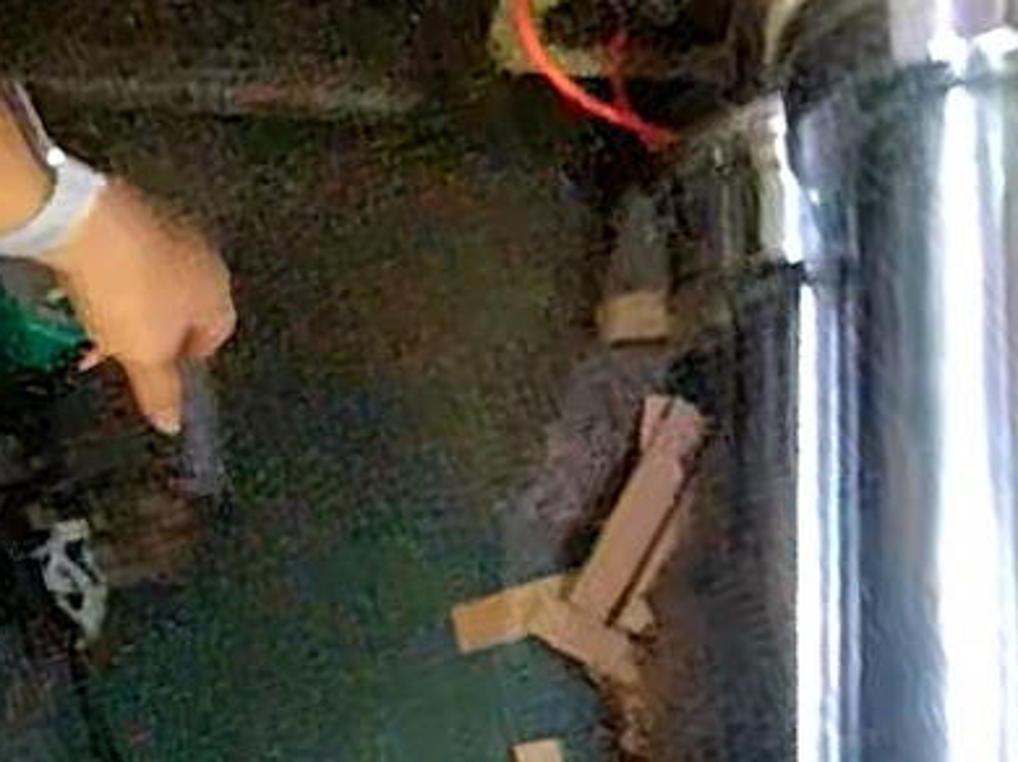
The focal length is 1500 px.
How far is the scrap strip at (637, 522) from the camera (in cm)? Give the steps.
Endpoints: (691, 404), (592, 616)
True size ≈ 21.9 cm
Size in pixels = √((691 - 592)² + (616 - 404)²) = 234 px
Distance from the camera = focal length × true size / size in pixels = 1500 × 21.9 / 234 = 140.4 cm
